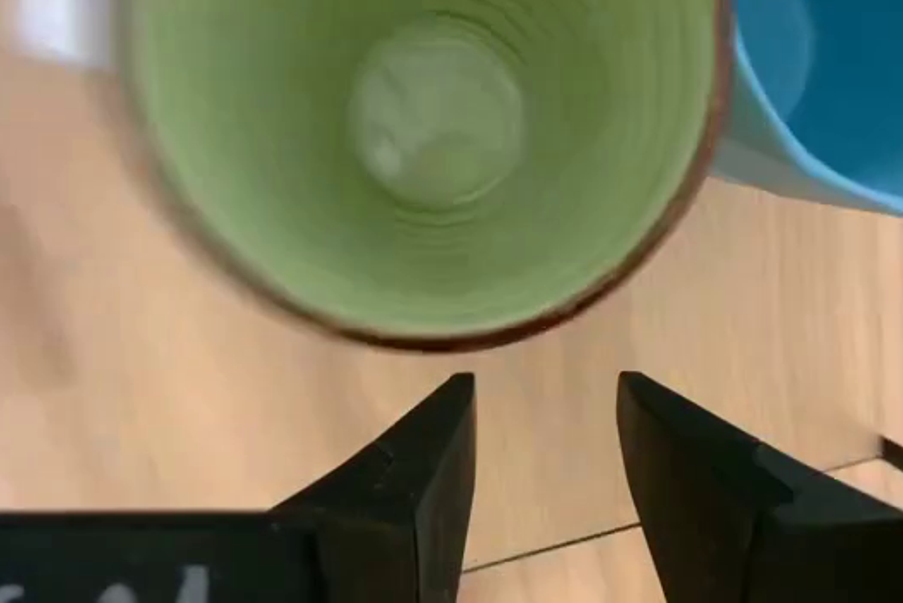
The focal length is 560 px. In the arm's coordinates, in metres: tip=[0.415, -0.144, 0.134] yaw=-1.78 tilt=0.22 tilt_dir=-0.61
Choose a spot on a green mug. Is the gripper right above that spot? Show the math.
Green mug: at (430, 146)
Spot straight below the gripper: (497, 290)
Error right in the picture ≈ -0.027 m
Error up in the picture ≈ 0.055 m
Picture right, in the arm's axes = (cos(yaw), sin(yaw)) = (cos(-1.78), sin(-1.78)) = (-0.208, -0.978)
Picture up, in the arm's axes = (-sin(yaw), cos(yaw)) = (0.978, -0.208)
Move = error right × picture right + error up × picture up = -0.027 × (-0.208, -0.978) + 0.055 × (0.978, -0.208) = (0.059, 0.015) m
Target = tip + move = (0.415, -0.144) + (0.059, 0.015) = (0.474, -0.129) m
Distance to move = √(0.059² + 0.015²) = 0.061 m
Lined up (within 0.02 m)? 0.061 ≥ 0.02, so no
